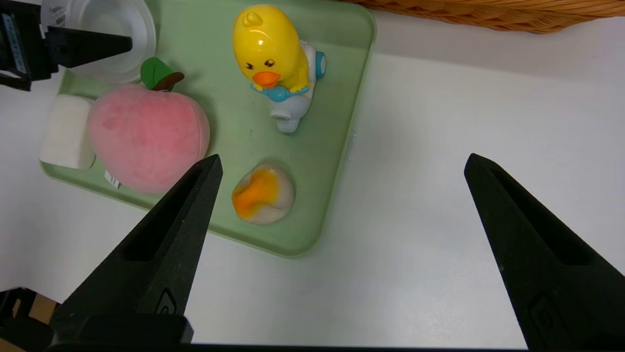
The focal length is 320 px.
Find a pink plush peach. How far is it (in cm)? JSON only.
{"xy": [148, 127], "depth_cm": 28.3}
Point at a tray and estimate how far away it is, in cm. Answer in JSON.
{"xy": [335, 25], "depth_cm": 34.4}
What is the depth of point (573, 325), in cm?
6.6
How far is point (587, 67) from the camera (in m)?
0.286
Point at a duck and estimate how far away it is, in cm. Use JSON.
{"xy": [270, 55], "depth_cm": 23.6}
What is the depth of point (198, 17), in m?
0.386
